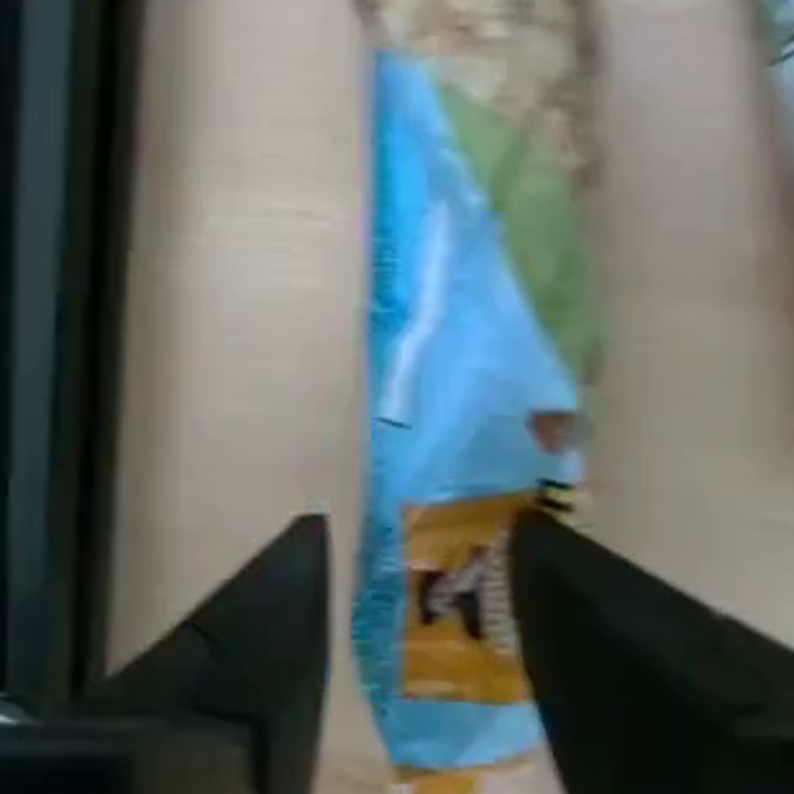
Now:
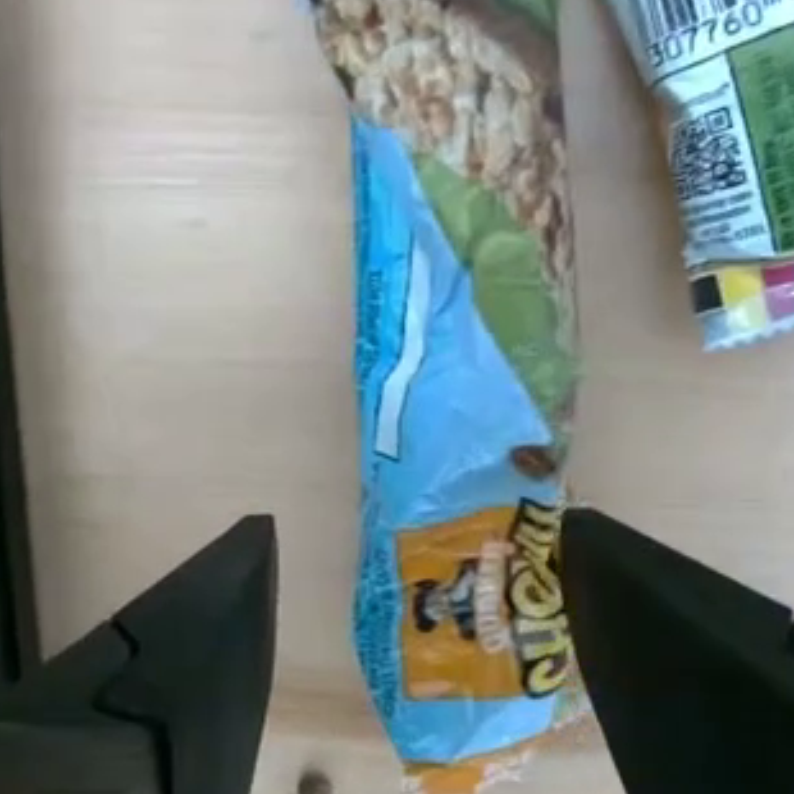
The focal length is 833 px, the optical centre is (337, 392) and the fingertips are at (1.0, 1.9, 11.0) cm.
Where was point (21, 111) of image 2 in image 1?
[158, 162]
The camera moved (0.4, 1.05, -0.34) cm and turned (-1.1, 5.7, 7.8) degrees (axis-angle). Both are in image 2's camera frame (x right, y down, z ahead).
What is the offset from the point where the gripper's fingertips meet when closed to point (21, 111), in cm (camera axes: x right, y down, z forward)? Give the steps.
Same point in image 1: (158, 162)
Lens distortion: small
With the camera's turn undone = (158, 162) rotated by (1.1, -5.7, -7.8) degrees = (36, 171)
Disparity in y = 171 - 111 = 60 px
Pixels from centre = 171 - 392 = -221 px
Depth = (focal length · move down - pixels from centre · move ahead) / disparity = (833 · 1.05 - (-221) · (-0.34)) / 60 = (874.65 - 75.14) / 60 = 799.51 / 60 = 13.3 cm
Right of the camera = (x - centre x) · depth / focal length = (21 - 337) · 13.3 / 833 = -5.0 cm
Down from the camera = (y - centre y) · depth / focal length = (111 - 392) · 13.3 / 833 = -4.5 cm
From the fingertips = (right, down, depth) - fingertips = (-5.0, -4.5, 13.3) - (1.0, 1.9, 11.0) = (-6.0, -6.4, 2.3) cm
Would the fingertips close on that exact spot? no
